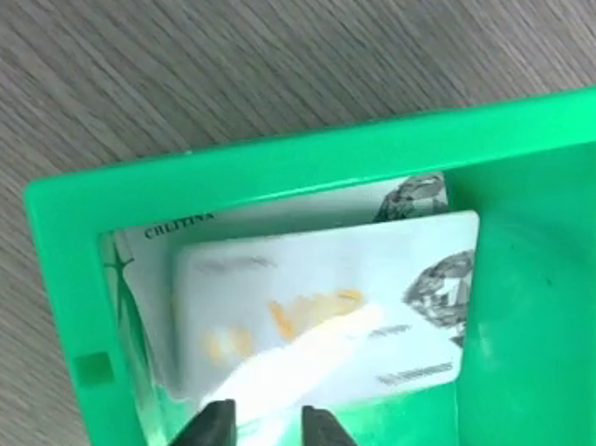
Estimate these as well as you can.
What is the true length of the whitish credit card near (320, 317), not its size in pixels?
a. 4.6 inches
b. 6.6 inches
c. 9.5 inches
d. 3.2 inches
d.

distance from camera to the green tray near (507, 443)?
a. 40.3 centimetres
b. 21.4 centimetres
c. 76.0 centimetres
b.

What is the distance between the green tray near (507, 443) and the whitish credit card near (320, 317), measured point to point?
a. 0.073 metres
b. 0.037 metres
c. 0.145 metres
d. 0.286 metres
a.

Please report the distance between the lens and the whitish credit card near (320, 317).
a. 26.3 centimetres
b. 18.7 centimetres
b.

